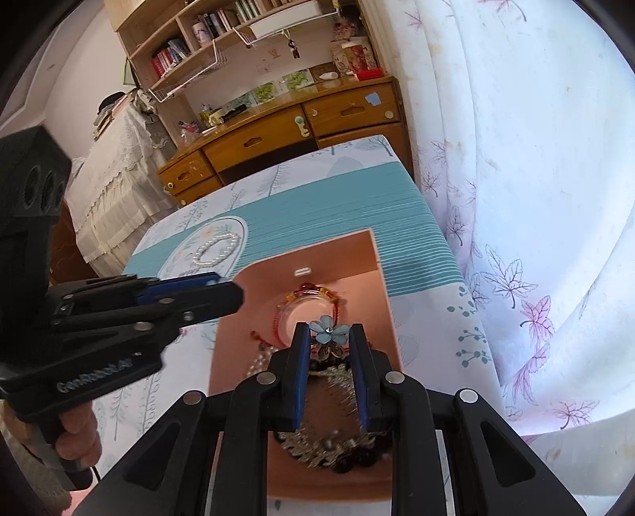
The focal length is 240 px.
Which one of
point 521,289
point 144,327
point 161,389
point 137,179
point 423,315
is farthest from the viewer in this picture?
point 137,179

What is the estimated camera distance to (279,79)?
3.479 ft

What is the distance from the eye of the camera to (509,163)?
18.3 centimetres

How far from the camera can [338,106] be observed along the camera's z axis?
74.1 cm

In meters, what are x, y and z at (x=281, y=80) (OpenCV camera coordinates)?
(-0.265, -1.113, 1.067)

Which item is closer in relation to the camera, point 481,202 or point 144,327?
point 144,327

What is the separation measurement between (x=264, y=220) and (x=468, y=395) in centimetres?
33.2

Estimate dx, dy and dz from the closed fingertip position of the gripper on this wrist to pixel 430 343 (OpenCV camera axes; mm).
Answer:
(75, 15, 33)

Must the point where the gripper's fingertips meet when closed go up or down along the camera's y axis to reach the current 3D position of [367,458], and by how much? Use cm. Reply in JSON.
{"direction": "down", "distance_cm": 7.4}

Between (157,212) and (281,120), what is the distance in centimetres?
86.8

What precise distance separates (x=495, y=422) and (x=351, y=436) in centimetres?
9.7

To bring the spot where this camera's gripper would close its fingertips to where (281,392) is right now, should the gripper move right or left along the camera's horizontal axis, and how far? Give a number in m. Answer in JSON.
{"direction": "left", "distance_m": 0.017}

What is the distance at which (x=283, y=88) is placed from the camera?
110.8cm

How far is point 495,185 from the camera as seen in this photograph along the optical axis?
224 millimetres

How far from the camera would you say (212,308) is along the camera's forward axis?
0.123 meters

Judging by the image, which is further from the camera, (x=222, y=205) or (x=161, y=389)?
(x=222, y=205)

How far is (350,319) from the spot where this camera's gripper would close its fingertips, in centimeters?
6.8

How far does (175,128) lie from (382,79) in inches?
46.46

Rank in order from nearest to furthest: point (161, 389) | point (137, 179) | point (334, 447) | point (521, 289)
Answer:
point (334, 447), point (161, 389), point (521, 289), point (137, 179)

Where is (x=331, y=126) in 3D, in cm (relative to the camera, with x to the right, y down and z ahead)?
(1.8, -55.6, 80.5)

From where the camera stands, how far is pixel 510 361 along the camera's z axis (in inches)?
12.70

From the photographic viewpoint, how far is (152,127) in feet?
3.079

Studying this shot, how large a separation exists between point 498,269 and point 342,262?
25.4 centimetres

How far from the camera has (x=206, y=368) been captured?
209mm

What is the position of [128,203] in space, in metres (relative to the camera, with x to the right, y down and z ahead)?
(-1.134, -0.394, 1.001)

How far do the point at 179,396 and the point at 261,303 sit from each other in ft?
0.459

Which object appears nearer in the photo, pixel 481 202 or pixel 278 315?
pixel 278 315
